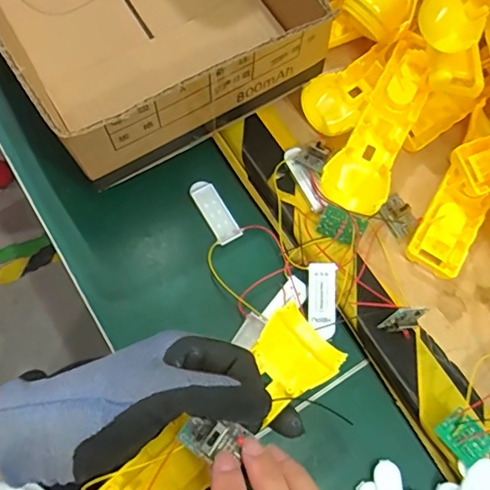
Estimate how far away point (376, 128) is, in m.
0.39
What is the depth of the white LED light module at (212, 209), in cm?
40.7
